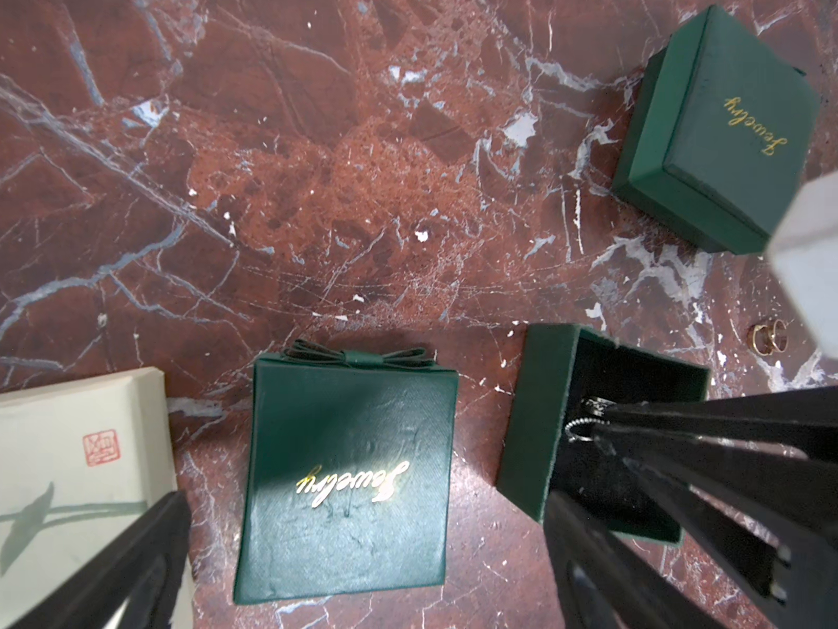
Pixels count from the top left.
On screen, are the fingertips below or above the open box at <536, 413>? The fingertips appear below the open box at <536, 413> in the camera image.
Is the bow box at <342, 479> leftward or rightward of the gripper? For the bow box at <342, 479>, it's left.
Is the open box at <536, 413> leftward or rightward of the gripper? For the open box at <536, 413>, it's right.
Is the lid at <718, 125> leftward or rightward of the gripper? For the lid at <718, 125>, it's right.
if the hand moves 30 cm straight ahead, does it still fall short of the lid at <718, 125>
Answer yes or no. No.
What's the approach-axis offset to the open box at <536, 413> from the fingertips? 6.4 cm from the fingertips.
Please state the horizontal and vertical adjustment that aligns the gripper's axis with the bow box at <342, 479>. The sideways and vertical offset from the gripper's axis to the bow box at <342, 479> is 1.0 cm left and 2.8 cm down.
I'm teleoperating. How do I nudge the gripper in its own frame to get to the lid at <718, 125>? Using the gripper's own axes, the move from the fingertips to the lid at <718, 125> is 16.7 cm right, 8.7 cm up and 12.5 cm forward.
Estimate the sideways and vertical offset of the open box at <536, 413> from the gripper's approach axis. It's 7.8 cm right and 2.5 cm down in the gripper's frame.
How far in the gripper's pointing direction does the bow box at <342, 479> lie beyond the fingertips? Still 3.3 cm.
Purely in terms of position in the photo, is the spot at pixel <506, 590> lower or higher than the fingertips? In the photo, the spot at pixel <506, 590> appears lower than the fingertips.
